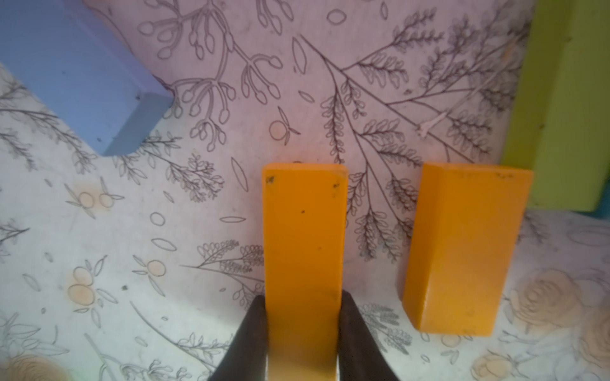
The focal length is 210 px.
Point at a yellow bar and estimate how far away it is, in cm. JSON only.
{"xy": [304, 230], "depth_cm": 7.5}
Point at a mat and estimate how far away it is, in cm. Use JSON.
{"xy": [231, 99], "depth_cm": 8.2}
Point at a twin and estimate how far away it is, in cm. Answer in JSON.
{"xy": [462, 247], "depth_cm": 7.4}
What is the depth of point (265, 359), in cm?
8.5
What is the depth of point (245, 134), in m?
0.084
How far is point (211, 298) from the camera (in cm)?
10.1
